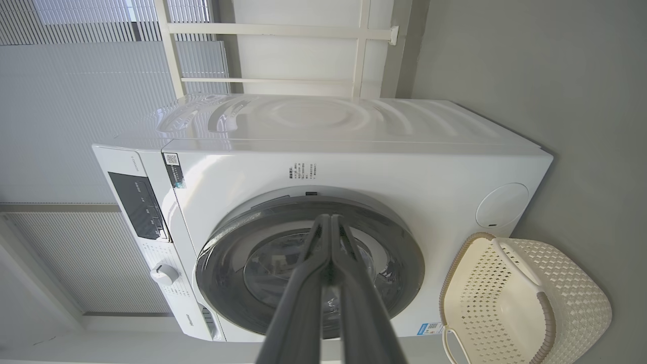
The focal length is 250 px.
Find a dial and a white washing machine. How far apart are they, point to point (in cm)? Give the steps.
Dial: at (164, 274), depth ≈ 50.5 cm
White washing machine: at (383, 166), depth ≈ 39.4 cm
Difference in the image plane ≈ 48.2 cm
Depth difference = 50.5 − 39.4 = 11.1 cm
Straight-line distance = √(difference in the image plane² + depth difference²) = √(48.2² + 11.1²) = 49.5 cm
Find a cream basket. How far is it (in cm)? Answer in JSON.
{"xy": [521, 299], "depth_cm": 52.2}
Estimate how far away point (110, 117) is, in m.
1.01
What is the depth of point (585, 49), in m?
0.35
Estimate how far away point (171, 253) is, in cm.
49.7
